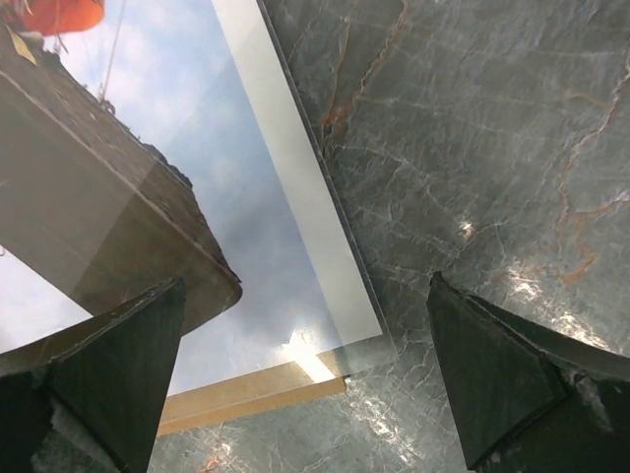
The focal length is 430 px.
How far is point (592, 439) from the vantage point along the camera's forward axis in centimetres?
6.3

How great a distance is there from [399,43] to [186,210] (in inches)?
4.09

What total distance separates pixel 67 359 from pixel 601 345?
0.16 metres

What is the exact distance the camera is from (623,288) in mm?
144

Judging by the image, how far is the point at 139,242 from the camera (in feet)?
0.60

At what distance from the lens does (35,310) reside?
198 mm

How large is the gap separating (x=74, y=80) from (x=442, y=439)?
8.32 inches

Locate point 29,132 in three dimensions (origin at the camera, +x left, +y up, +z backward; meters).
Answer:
(0.128, 0.047, -0.188)

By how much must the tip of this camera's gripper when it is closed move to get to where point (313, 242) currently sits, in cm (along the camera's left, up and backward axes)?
(-0.3, 1.5, -1.5)

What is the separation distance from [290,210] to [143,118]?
0.07 meters

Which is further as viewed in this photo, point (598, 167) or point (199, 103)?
point (199, 103)

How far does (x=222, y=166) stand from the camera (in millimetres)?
169

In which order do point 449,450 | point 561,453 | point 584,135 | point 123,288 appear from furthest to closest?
point 123,288 > point 449,450 > point 584,135 > point 561,453

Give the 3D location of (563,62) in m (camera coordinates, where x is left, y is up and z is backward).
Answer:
(-0.081, 0.057, -0.139)

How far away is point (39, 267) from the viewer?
0.637ft

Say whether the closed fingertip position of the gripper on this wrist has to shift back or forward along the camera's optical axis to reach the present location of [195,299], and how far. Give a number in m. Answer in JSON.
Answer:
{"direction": "forward", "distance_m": 0.031}

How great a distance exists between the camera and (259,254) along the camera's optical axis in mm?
171

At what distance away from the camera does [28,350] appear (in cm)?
8.3

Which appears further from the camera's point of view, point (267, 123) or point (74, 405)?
point (267, 123)

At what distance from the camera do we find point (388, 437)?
170 millimetres

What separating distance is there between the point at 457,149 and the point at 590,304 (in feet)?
0.23

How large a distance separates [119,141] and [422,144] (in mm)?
125

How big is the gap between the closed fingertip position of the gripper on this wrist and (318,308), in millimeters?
21

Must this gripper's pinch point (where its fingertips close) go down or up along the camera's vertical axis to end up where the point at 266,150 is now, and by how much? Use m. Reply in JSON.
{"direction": "up", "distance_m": 0.051}

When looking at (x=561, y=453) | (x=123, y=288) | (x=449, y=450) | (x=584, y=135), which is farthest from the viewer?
(x=123, y=288)

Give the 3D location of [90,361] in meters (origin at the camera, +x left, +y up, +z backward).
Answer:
(0.045, -0.025, -0.084)

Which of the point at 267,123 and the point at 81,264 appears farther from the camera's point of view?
the point at 81,264
